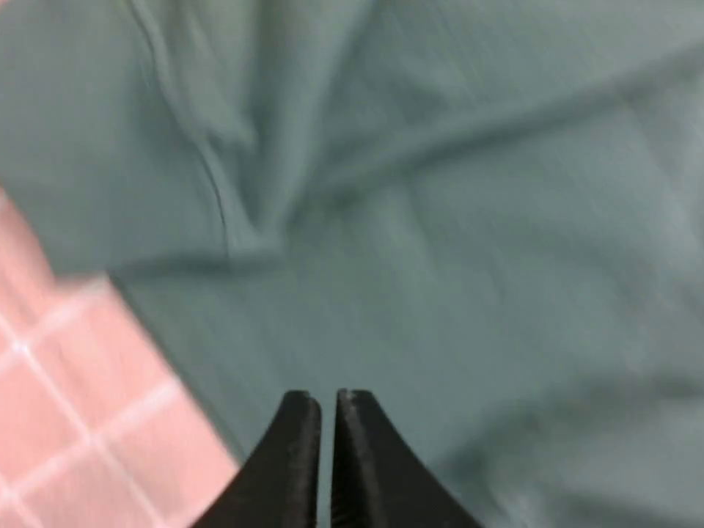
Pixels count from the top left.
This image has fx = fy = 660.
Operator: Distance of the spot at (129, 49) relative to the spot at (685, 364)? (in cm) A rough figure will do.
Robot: roughly 16cm
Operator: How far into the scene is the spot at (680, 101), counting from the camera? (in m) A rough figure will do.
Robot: roughly 0.15m
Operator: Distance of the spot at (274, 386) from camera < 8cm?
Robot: no
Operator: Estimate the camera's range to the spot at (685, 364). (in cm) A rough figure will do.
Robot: roughly 17cm
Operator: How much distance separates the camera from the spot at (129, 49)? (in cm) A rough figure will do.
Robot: roughly 17cm
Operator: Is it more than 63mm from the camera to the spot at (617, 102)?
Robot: yes
